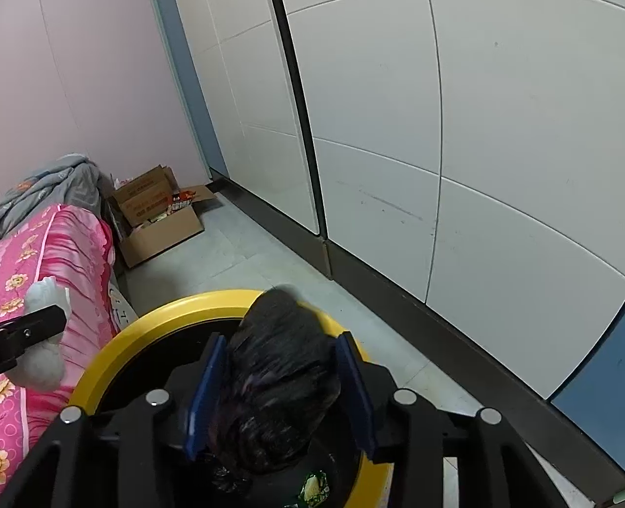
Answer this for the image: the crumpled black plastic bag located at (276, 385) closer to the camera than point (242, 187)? Yes.
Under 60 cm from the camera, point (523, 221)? Yes.
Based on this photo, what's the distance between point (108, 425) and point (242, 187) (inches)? They're about 53.6 in apart.
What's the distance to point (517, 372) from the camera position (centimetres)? It's 45.7 cm away.
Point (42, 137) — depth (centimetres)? The camera is 101.7 cm from point (42, 137).
